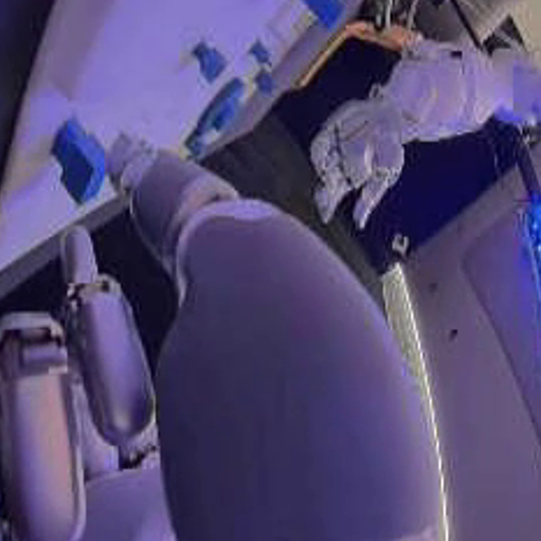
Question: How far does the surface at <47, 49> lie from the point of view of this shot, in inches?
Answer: 3.0 in.

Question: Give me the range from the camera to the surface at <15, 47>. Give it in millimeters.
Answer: 67 mm.

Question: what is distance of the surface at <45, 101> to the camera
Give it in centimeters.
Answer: 8.8 cm.

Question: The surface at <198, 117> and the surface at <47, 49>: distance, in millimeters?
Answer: 219 mm.

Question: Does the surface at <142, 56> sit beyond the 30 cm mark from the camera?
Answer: No.

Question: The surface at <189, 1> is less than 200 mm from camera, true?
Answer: Yes.

